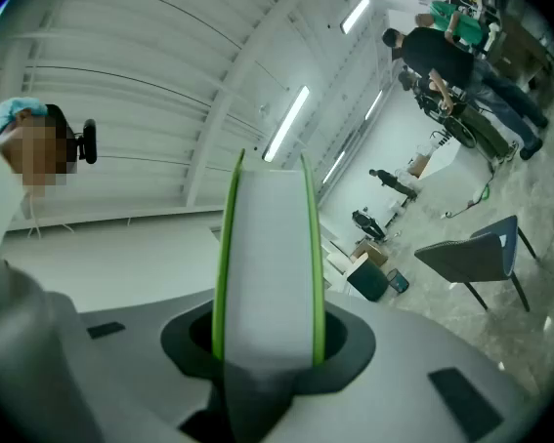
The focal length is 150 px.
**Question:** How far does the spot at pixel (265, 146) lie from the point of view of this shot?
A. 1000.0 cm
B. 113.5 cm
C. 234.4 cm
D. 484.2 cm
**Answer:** C.

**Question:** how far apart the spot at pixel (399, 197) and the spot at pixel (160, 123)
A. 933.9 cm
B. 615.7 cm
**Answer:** B.

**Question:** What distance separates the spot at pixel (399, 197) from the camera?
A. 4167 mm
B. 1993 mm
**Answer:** A.

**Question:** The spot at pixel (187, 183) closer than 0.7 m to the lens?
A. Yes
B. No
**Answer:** B.

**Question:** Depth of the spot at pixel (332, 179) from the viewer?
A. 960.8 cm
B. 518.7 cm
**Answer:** B.

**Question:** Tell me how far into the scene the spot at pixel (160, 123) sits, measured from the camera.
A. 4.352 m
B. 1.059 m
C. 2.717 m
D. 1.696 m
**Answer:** B.

